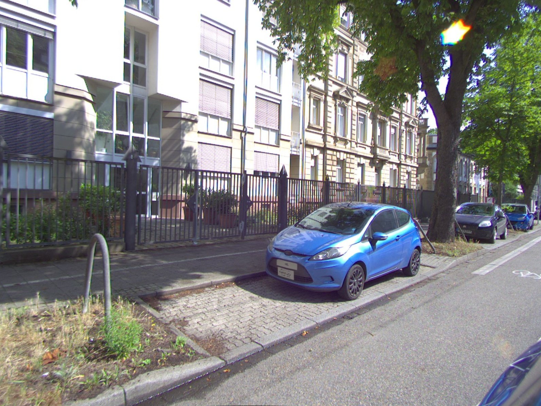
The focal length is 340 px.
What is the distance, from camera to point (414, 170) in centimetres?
3457

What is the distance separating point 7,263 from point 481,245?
12.5 meters

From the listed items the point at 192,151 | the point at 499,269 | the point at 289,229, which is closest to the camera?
the point at 289,229

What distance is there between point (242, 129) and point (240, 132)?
240mm

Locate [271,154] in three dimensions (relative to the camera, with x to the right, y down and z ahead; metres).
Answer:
(0.02, -2.72, 19.67)

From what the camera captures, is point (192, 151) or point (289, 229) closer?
point (289, 229)

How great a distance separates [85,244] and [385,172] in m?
27.7

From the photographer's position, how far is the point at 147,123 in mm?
17460

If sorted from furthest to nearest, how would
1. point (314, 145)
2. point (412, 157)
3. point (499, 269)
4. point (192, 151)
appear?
point (412, 157), point (314, 145), point (192, 151), point (499, 269)

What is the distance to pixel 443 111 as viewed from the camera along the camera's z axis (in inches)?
401

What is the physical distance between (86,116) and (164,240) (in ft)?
21.8

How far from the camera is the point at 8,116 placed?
10459mm

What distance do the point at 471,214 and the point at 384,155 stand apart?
16.1 m

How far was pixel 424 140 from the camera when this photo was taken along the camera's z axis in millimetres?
37146

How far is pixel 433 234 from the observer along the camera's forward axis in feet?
35.5

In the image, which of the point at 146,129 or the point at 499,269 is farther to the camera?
the point at 146,129

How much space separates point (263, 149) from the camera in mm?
19093

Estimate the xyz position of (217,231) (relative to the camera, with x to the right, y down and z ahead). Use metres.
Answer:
(-1.79, 0.94, 11.32)

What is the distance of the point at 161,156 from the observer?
1500cm

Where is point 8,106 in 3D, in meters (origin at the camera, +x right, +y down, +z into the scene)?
(-8.53, -3.04, 10.42)

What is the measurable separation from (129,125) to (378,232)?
47.2 ft

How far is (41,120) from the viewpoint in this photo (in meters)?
11.1

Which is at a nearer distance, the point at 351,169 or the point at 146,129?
the point at 146,129
